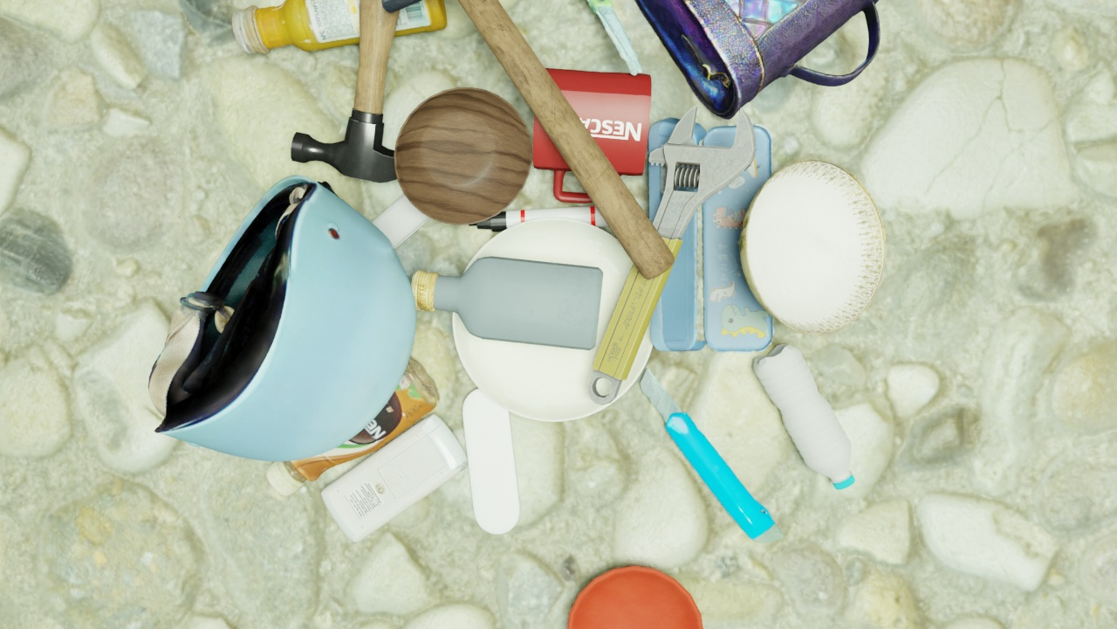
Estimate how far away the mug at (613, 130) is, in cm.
70.9
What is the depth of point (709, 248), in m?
0.706
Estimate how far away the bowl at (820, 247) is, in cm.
69.6
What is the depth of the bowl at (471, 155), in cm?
69.5
